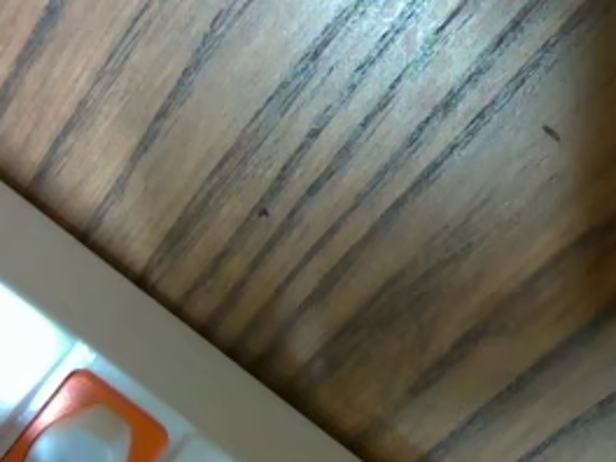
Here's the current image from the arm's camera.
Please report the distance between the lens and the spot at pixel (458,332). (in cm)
10.6
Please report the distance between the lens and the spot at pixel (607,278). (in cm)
9.7
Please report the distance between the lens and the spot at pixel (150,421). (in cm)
10.2
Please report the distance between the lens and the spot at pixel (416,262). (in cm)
10.5
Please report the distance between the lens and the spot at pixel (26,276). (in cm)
10.5
